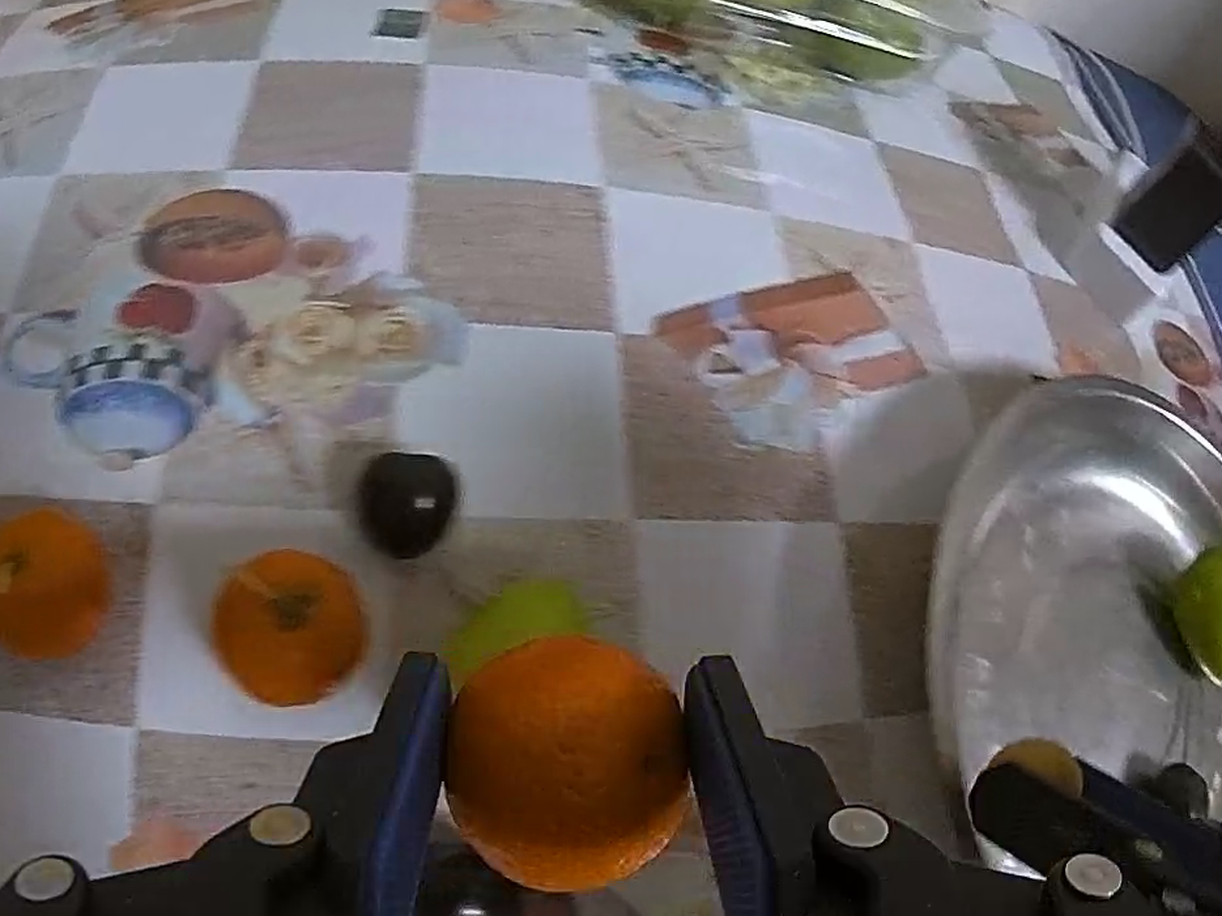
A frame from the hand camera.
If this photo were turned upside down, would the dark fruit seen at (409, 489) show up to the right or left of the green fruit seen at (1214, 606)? right
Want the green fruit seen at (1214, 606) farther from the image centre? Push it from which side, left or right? left
